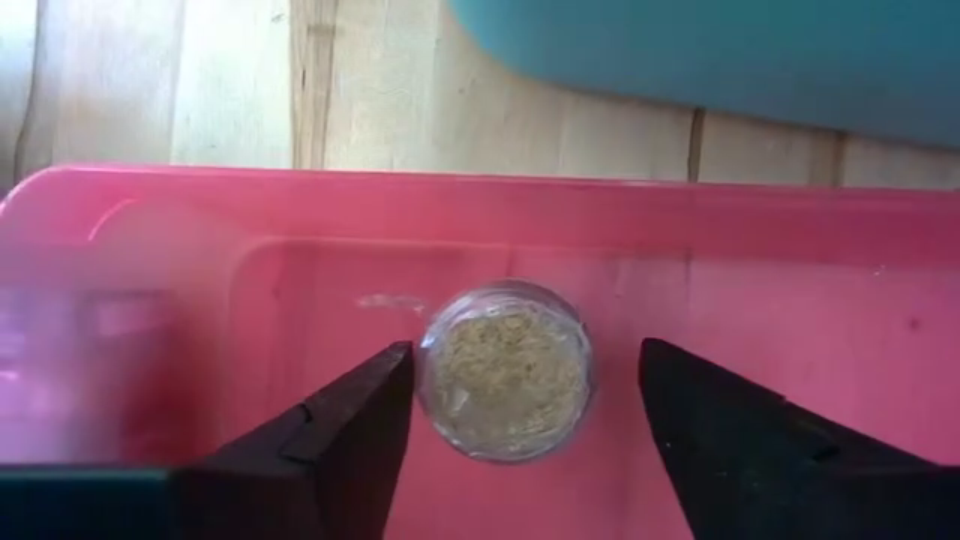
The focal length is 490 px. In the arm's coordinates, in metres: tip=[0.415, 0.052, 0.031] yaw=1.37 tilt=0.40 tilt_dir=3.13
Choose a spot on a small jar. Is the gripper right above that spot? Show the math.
Small jar: pixel (504, 359)
Where the gripper would land: (529, 359)
Offset right in the picture ≈ -0.005 m
Offset up in the picture ≈ 0.002 m
Picture right, in the arm's axes = (cos(yaw), sin(yaw)) = (cos(1.37), sin(1.37)) = (0.199, 0.980)
Picture up, in the arm's axes = (-sin(yaw), cos(yaw)) = (-0.980, 0.199)
Move = offset right · picture right + offset up · picture up = -0.005 · (0.199, 0.980) + 0.002 · (-0.980, 0.199) = (-0.003, -0.005) m
Target = tip + move = (0.415, 0.052) + (-0.003, -0.005) = (0.412, 0.047) m
Distance to move = √((-0.003)² + (-0.005)²) = 0.006 m
Lined up (within 0.02 m)? 0.006 < 0.02, so yes
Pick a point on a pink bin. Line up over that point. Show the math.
Pink bin: pixel (302, 264)
Where the gripper would land: (529, 359)
Offset right in the picture ≈ -0.073 m
Offset up in the picture ≈ 0.025 m
Picture right, in the arm's axes = (cos(yaw), sin(yaw)) = (cos(1.37), sin(1.37)) = (0.199, 0.980)
Picture up, in the arm's axes = (-sin(yaw), cos(yaw)) = (-0.980, 0.199)
Move = offset right · picture right + offset up · picture up = -0.073 · (0.199, 0.980) + 0.025 · (-0.980, 0.199) = (-0.039, -0.067) m
Target = tip + move = (0.415, 0.052) + (-0.039, -0.067) = (0.376, -0.015) m
Distance to move = √((-0.039)² + (-0.067)²) = 0.078 m
Lined up before moving (within 0.02 m)? 0.078 ≥ 0.02, so no
